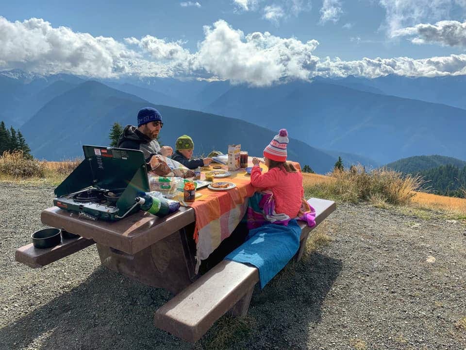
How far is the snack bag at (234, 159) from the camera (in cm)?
381.8
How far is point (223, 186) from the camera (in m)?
2.891
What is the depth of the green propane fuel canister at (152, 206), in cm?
211.1
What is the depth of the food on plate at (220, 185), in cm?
291.5
